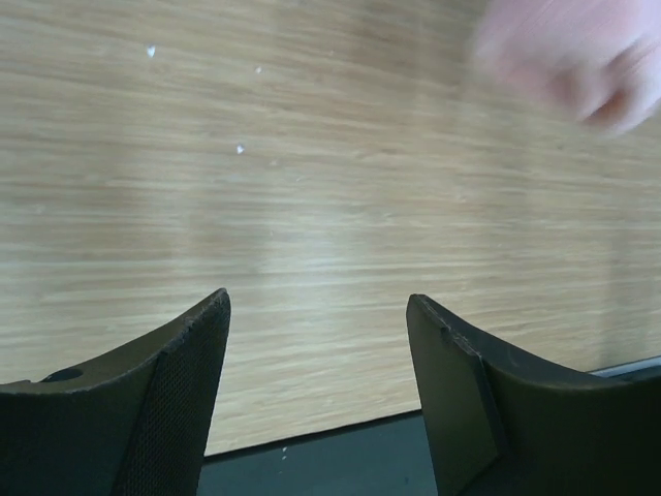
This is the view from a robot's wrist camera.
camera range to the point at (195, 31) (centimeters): 24.9
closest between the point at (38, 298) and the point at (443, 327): point at (443, 327)
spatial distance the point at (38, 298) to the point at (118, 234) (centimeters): 5.6
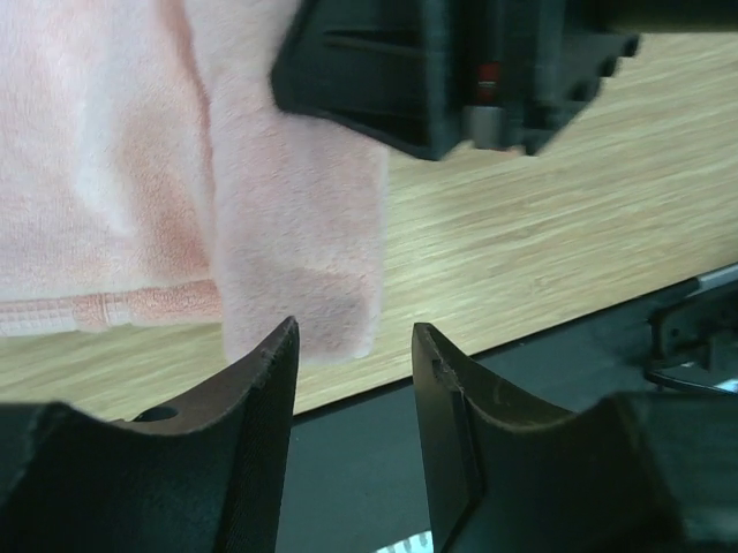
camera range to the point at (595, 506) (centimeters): 4.2
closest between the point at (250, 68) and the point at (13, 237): point at (250, 68)
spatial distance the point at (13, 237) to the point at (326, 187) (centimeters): 14.4
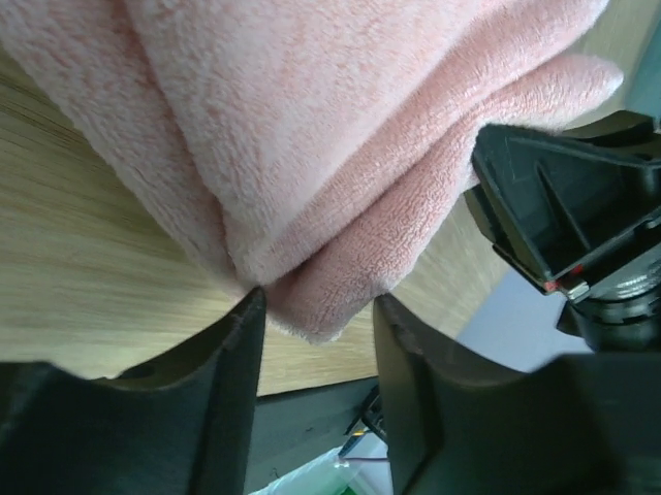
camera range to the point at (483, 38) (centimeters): 13.0
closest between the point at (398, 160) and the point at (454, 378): point at (454, 378)
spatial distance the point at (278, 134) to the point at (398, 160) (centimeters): 4.6
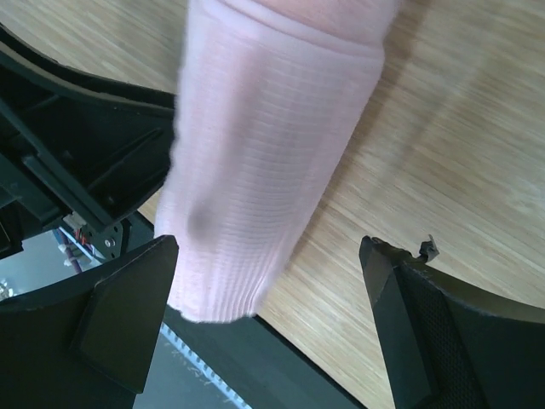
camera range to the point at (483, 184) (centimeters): 16.0
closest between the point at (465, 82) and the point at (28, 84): point at (28, 84)
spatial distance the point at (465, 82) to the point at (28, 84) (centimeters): 18.5
